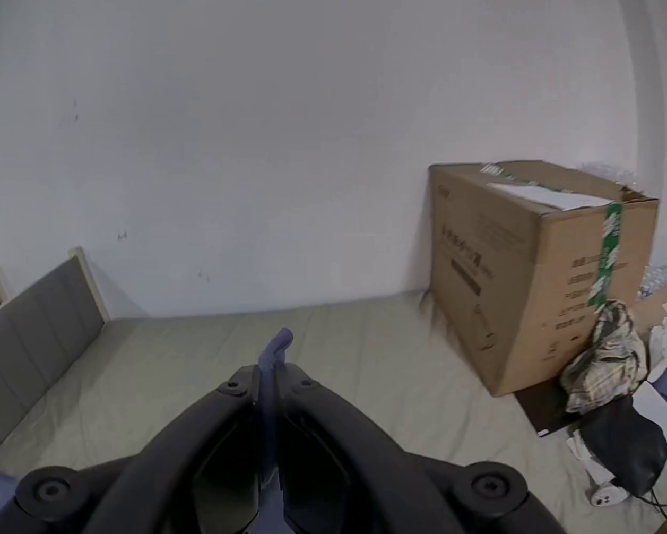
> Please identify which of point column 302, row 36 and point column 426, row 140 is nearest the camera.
Going with point column 302, row 36.
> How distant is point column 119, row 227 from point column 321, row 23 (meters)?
Estimated: 1.094 m.
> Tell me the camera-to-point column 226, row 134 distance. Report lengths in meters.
Roughly 0.909 m from the viewpoint.
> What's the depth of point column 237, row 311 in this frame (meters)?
1.181 m from the camera.
